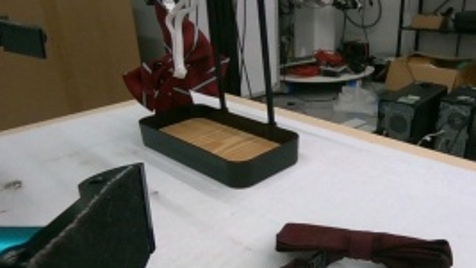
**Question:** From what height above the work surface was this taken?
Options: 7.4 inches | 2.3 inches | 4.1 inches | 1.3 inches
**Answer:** 7.4 inches

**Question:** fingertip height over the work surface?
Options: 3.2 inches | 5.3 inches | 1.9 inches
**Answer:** 5.3 inches

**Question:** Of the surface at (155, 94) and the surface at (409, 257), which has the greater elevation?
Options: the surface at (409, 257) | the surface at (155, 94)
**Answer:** the surface at (155, 94)

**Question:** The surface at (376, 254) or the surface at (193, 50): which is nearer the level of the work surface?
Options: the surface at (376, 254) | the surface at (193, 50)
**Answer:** the surface at (376, 254)

